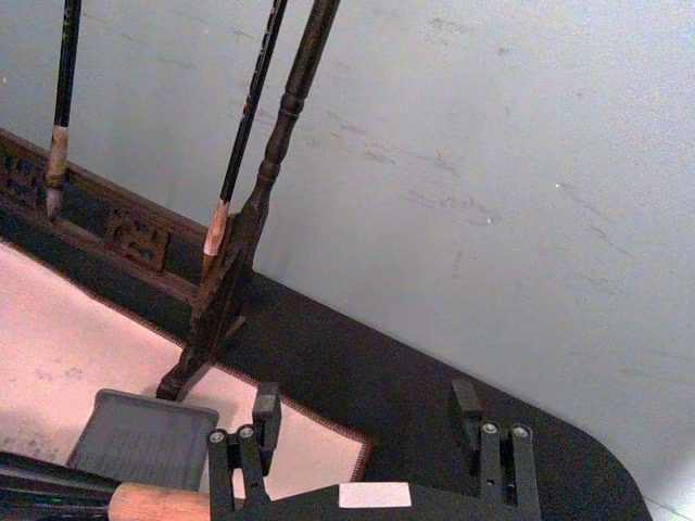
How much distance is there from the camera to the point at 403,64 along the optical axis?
14.49 inches

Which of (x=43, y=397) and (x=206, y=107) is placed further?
(x=206, y=107)

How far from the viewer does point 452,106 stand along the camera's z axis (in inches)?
14.52

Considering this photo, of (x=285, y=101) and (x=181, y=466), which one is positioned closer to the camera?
(x=181, y=466)

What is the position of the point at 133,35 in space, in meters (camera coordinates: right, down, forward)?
(-0.213, -0.228, 0.426)

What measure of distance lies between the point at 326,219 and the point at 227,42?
19.2 cm

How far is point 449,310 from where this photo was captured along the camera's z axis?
17.10 inches

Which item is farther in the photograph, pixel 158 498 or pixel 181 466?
pixel 181 466

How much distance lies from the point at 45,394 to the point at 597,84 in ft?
1.475

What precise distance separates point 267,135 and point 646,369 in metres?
0.427

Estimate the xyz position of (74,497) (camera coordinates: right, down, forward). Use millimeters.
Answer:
(-100, 87, 156)

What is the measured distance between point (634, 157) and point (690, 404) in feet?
0.798

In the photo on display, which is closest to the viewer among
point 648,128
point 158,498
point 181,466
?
point 158,498

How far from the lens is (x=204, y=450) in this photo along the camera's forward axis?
0.702 ft

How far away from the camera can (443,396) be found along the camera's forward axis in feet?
1.300

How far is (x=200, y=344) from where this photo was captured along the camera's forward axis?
28.5 centimetres

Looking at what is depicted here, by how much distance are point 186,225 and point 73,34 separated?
0.417ft

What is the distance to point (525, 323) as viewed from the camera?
417 millimetres

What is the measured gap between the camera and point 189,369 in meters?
0.285

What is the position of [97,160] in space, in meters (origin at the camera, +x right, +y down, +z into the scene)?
(-0.286, -0.117, 0.489)

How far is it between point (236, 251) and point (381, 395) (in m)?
0.185

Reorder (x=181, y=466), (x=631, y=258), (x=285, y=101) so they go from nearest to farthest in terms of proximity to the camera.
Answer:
(x=181, y=466), (x=285, y=101), (x=631, y=258)

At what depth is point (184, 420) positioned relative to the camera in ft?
0.726
